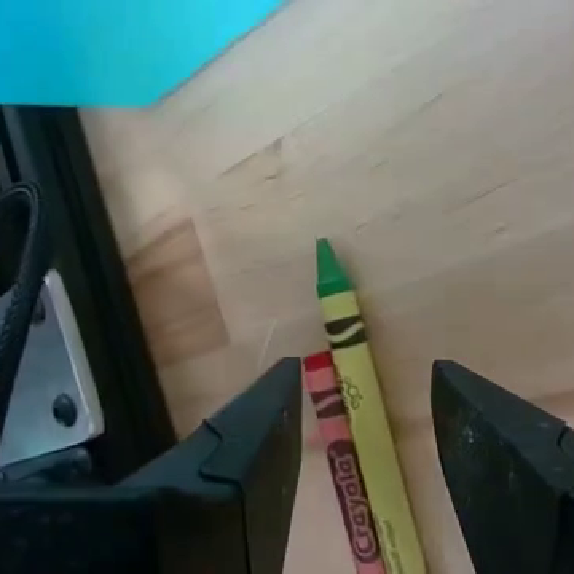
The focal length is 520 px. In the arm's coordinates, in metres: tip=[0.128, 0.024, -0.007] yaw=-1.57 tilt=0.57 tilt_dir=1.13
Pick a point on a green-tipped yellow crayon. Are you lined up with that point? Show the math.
Green-tipped yellow crayon: at (342, 334)
Spot straight below the gripper: (389, 369)
Offset right in the picture ~ -0.010 m
Offset up in the picture ~ 0.008 m
Picture right, in the arm's axes = (cos(yaw), sin(yaw)) = (cos(-1.57), sin(-1.57)) = (0.001, -1.000)
Picture up, in the arm's axes = (-sin(yaw), cos(yaw)) = (1.000, 0.001)
Move = offset right * picture right + offset up * picture up = -0.010 * (0.001, -1.000) + 0.008 * (1.000, 0.001) = (0.008, 0.010) m
Target = tip + move = (0.128, 0.024) + (0.008, 0.010) = (0.136, 0.034) m
Length of the move = sqrt(0.008**2 + 0.010**2) = 0.013 m
Lined up (within 0.02 m)? 0.013 < 0.02, so yes
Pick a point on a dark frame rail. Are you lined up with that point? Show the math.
Dark frame rail: at (110, 367)
Spot straight below the gripper: (389, 369)
Offset right in the picture ~ -0.081 m
Offset up in the picture ~ -0.007 m
Picture right, in the arm's axes = (cos(yaw), sin(yaw)) = (cos(-1.57), sin(-1.57)) = (0.001, -1.000)
Picture up, in the arm's axes = (-sin(yaw), cos(yaw)) = (1.000, 0.001)
Move = offset right * picture right + offset up * picture up = -0.081 * (0.001, -1.000) + (-0.007) * (1.000, 0.001) = (-0.007, 0.081) m
Target = tip + move = (0.128, 0.024) + (-0.007, 0.081) = (0.121, 0.105) m
Length of the move = sqrt((-0.007)**2 + 0.081**2) = 0.081 m
Lined up (within 0.02 m)? 0.081 >= 0.02, so no
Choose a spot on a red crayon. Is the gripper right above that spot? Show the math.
Red crayon: at (321, 396)
Spot straight below the gripper: (389, 369)
Offset right in the picture ~ -0.015 m
Offset up in the picture ~ -0.007 m
Picture right, in the arm's axes = (cos(yaw), sin(yaw)) = (cos(-1.57), sin(-1.57)) = (0.001, -1.000)
Picture up, in the arm's axes = (-sin(yaw), cos(yaw)) = (1.000, 0.001)
Move = offset right * picture right + offset up * picture up = -0.015 * (0.001, -1.000) + (-0.007) * (1.000, 0.001) = (-0.007, 0.015) m
Target = tip + move = (0.128, 0.024) + (-0.007, 0.015) = (0.121, 0.039) m
Length of the move = sqrt((-0.007)**2 + 0.015**2) = 0.017 m
Lined up (within 0.02 m)? 0.017 < 0.02, so yes
